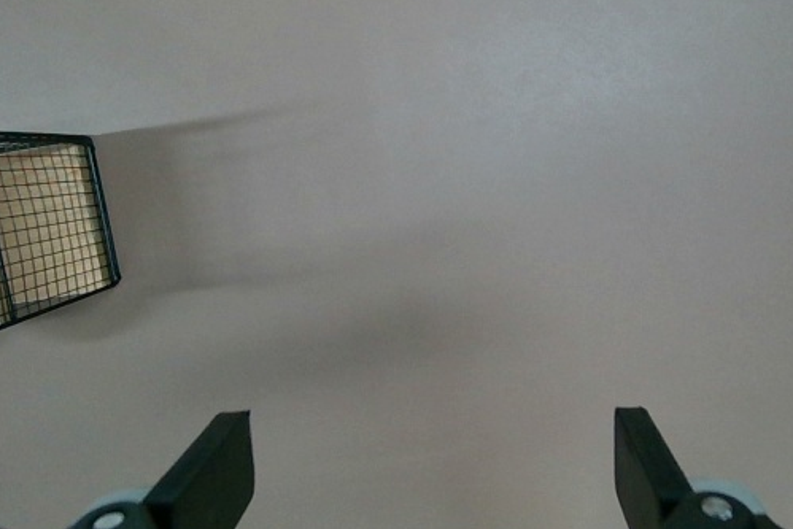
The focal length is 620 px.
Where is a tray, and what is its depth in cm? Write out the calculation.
Position in the image: (34, 229)
Edge pixels: (41, 134), (41, 312)
Apparent span = 312 - 134 = 178 px
True span ≈ 16.1 cm
Distance from the camera = focal length * true span / apparent span = 620 * 16.1 / 178 = 56.1 cm
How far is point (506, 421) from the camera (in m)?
0.65
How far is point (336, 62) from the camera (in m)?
0.62
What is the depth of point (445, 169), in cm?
63.1
